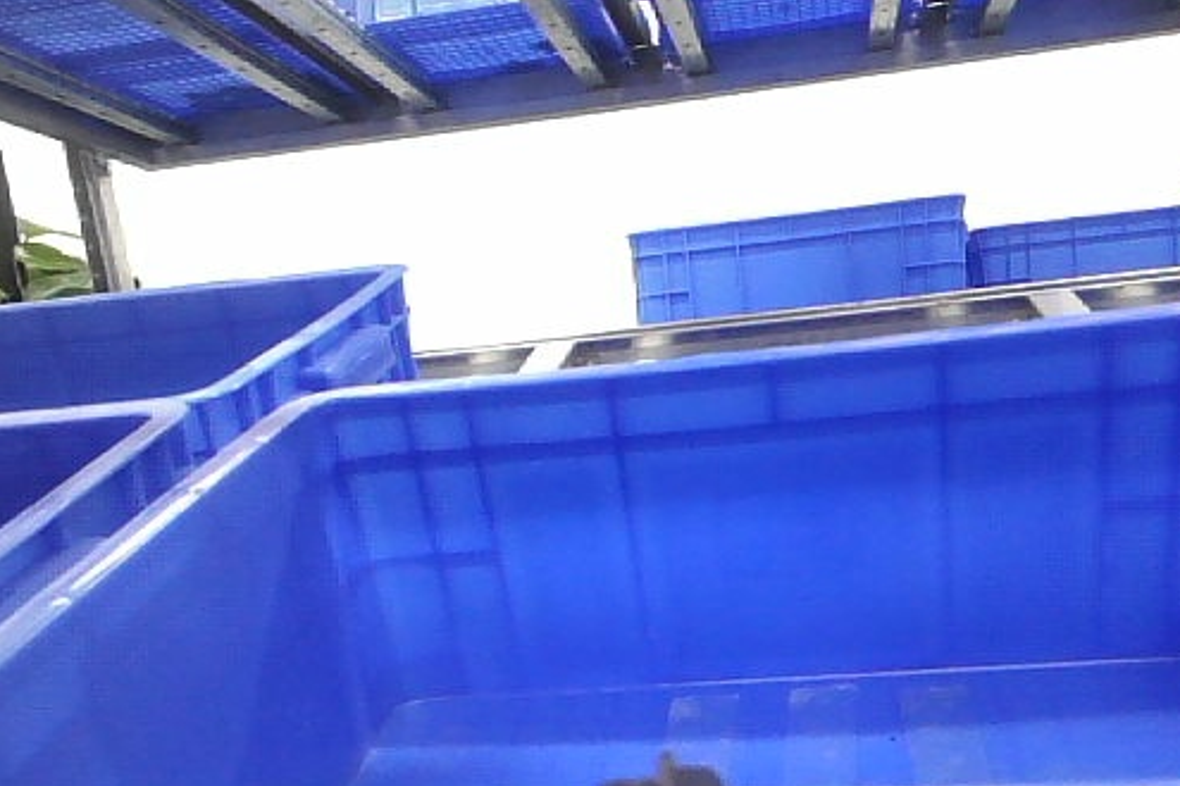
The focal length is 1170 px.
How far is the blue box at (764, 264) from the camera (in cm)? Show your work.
Physical size ≈ 41.7 cm
Edge pixels: (637, 280), (966, 240)
Size in pixels = √((966 − 637)² + (280 − 240)²) = 331 px
Depth = focal length × physical size ÷ size in pixels = 1170 × 41.7 ÷ 331 = 147.4 cm
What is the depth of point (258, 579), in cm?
45.9
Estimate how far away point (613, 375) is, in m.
0.501
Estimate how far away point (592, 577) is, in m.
0.540
